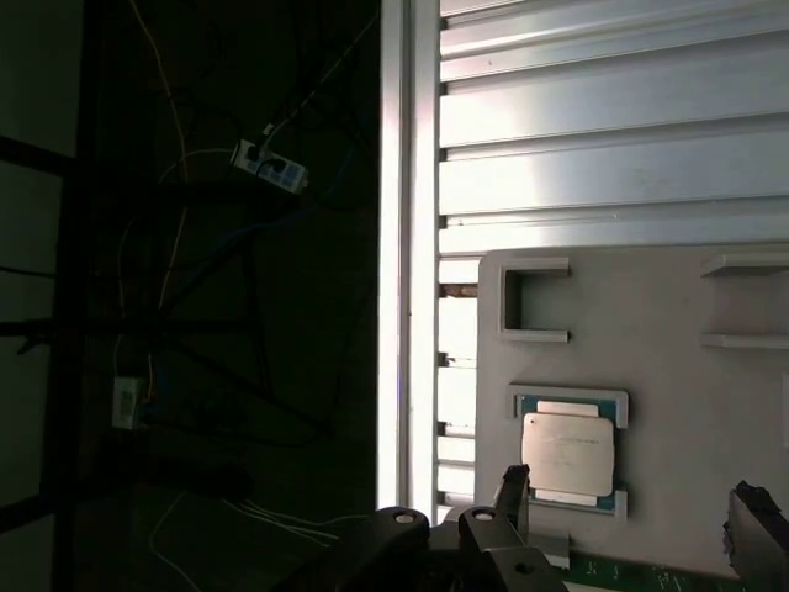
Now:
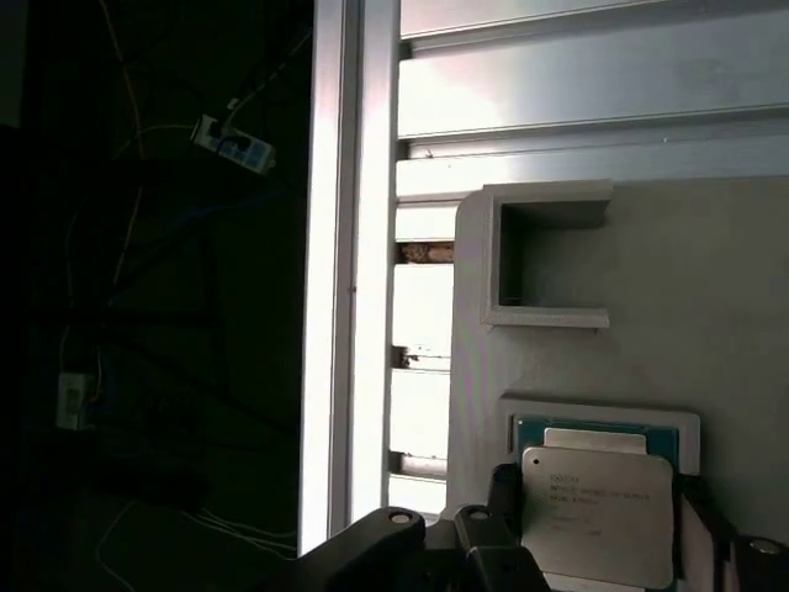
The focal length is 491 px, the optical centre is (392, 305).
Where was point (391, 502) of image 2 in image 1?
[439, 457]
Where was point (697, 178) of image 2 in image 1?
[631, 245]
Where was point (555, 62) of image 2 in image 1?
[542, 167]
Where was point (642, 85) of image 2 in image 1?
[597, 185]
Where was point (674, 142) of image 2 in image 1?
[618, 221]
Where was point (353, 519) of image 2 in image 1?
[413, 468]
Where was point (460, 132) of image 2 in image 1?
[481, 211]
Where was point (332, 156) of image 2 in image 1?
[395, 225]
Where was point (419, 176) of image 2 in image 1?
[454, 239]
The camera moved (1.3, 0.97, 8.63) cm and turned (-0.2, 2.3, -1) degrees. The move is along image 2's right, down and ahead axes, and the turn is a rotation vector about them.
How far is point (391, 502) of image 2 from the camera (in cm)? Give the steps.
Same point in image 1: (439, 457)
Lens distortion: small
With the camera's turn undone = (439, 457) rotated by (0.2, -2.3, 1) degrees = (417, 455)
Parallax in y = 455 - 502 = -47 px
Pixels from centre = 455 - 305 = 150 px
Depth = (focal length * move down - pixels from centre * move ahead) / parallax = (491 * 0.97 - 150 * 8.63) / (-47) = (476.27 - 1294.5) / (-47) = -818.23 / (-47) = 17.4 cm
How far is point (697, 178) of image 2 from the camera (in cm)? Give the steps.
Same point in image 1: (631, 245)
Lens distortion: small
With the camera's turn undone = (631, 245) rotated by (0.2, -2.3, 1) degrees = (608, 248)
Parallax in x = 608 - 697 = -89 px
Pixels from centre = 608 - 392 = 216 px
Depth = (focal length * move right - pixels from centre * move ahead) / parallax = (491 * 1.3 - 216 * 8.63) / (-89) = (638.3 - 1864.08) / (-89) = -1225.78 / (-89) = 13.8 cm
